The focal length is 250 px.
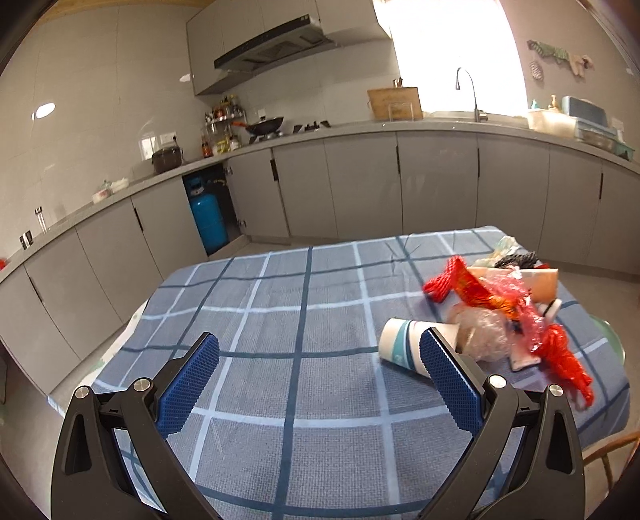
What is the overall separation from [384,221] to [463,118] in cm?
96.9

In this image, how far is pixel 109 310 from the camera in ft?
3.43

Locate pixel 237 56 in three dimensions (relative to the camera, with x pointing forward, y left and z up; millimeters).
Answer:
(1277, 589, 1509)

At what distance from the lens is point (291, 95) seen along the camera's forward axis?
176.0 centimetres

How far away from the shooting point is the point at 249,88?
1.86 meters

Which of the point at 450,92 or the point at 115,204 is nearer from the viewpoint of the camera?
the point at 115,204

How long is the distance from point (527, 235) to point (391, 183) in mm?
838

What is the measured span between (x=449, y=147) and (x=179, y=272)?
4.140ft

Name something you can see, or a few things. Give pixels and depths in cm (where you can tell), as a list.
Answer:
- red plastic bag [560,355]
- green bin [610,340]
- tipped paper cup [400,346]: 25.4 cm
- red wrapper [472,286]: 24.8 cm
- crumpled clear bag [482,334]

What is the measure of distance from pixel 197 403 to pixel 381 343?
251mm

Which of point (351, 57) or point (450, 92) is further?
point (351, 57)

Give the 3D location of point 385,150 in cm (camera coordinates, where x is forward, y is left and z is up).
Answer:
(117.9, -36.0, 58.7)

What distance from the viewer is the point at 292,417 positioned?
0.787ft

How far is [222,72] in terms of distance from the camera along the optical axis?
5.009 ft

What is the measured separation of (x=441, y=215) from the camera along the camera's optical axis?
1205 millimetres

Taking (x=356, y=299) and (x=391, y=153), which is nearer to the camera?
(x=356, y=299)

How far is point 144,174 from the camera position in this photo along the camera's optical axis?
157.1 cm

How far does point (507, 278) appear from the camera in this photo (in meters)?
0.27
